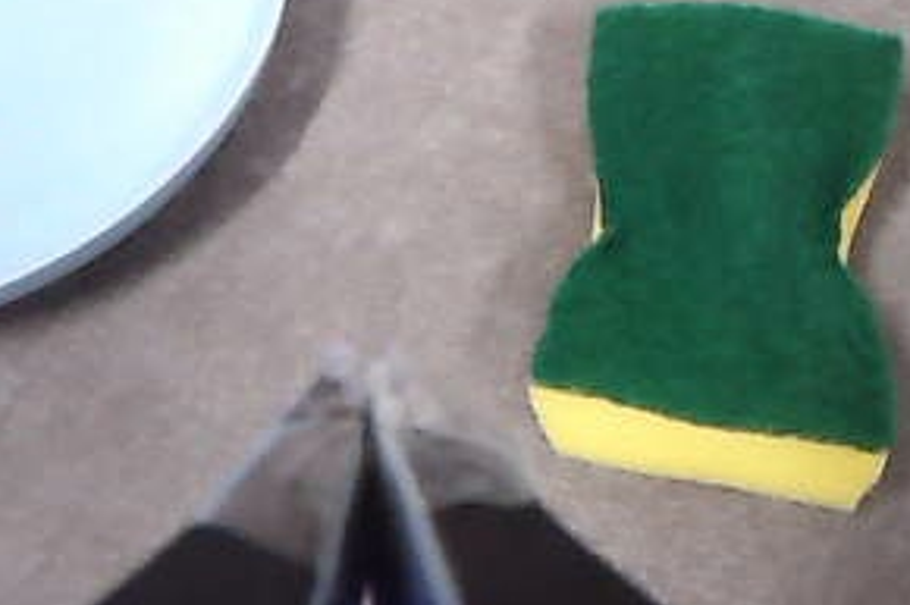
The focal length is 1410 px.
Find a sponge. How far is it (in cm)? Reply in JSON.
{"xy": [710, 349], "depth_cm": 26.9}
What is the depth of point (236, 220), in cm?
34.2
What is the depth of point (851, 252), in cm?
31.6
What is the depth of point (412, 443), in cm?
11.1
